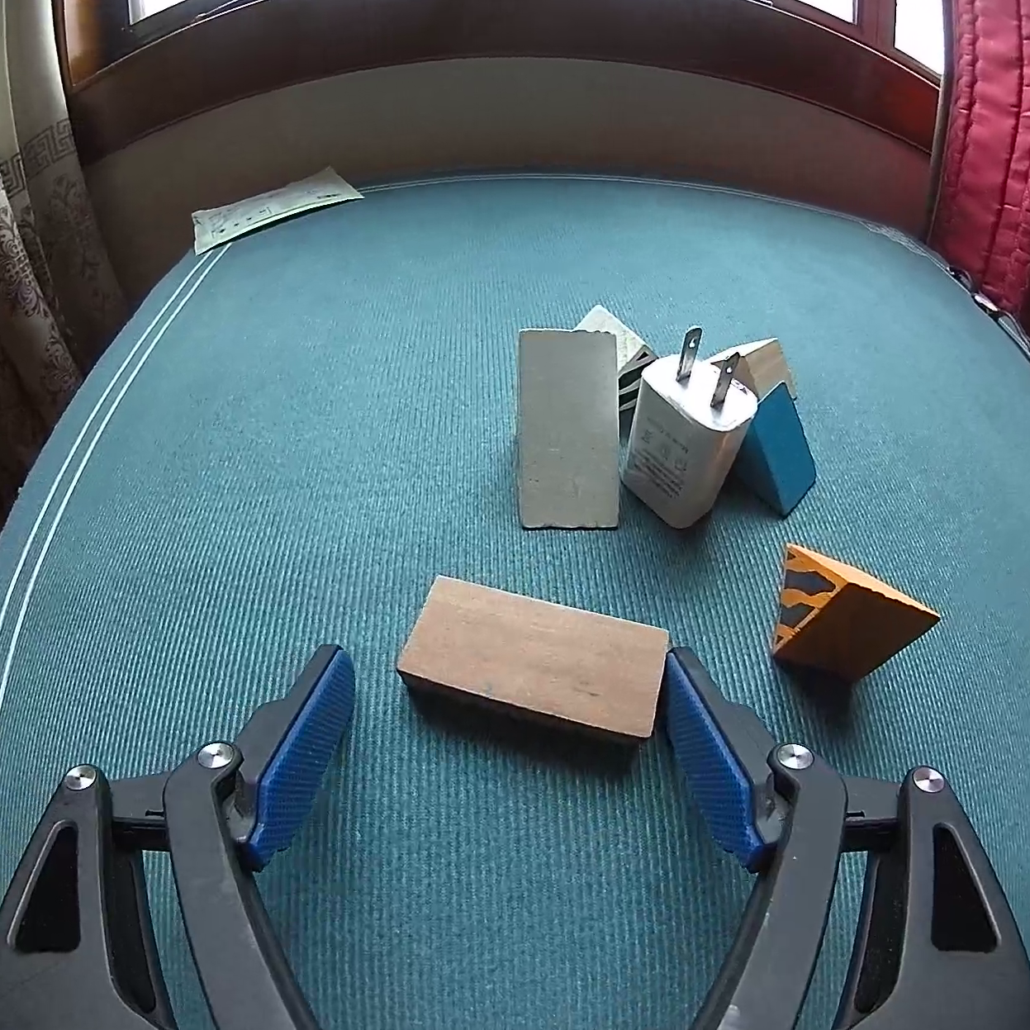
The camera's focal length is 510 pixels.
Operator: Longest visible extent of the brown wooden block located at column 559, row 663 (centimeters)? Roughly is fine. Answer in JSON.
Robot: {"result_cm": 6}
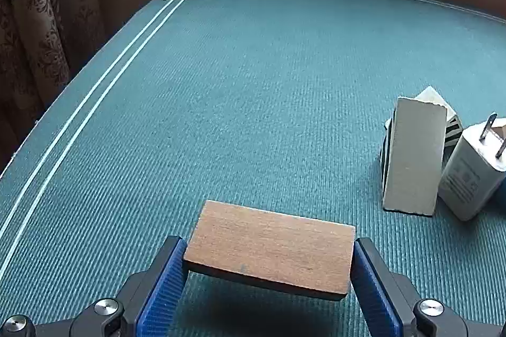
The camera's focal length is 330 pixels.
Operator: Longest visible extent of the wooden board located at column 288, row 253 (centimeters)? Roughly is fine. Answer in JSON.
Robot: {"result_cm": 6}
